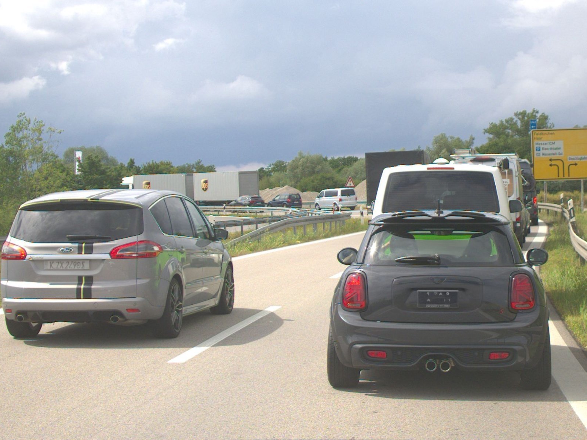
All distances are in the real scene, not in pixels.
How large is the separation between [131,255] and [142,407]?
3.41 m

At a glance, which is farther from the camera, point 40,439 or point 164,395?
point 164,395

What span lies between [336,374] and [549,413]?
168cm

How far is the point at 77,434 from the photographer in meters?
8.02

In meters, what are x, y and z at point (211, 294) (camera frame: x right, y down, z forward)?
(-0.97, 0.88, 14.86)

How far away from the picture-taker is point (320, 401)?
9.47 metres

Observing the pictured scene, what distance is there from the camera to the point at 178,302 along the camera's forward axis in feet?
43.9

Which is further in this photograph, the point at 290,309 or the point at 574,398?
the point at 290,309

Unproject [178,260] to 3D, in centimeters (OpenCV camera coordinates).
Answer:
(-123, 42, 1339)

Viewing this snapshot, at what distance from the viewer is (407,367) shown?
30.6ft

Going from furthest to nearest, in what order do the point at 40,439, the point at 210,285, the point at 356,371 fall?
1. the point at 210,285
2. the point at 356,371
3. the point at 40,439

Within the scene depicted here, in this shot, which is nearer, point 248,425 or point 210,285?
point 248,425

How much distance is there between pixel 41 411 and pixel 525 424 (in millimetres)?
3410

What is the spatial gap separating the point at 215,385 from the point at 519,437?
3.10 metres

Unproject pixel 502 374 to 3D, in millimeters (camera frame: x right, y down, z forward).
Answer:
(1550, 1138, 9286)

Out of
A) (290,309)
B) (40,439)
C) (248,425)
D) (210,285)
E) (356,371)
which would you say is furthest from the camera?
(290,309)

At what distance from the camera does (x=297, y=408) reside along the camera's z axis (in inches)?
360

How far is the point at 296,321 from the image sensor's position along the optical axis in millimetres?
15562

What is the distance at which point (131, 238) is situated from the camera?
12340mm

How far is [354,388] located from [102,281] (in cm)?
355

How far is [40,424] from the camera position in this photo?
8.55 m

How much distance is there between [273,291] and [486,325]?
36.2ft

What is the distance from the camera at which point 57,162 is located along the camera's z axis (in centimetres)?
7977
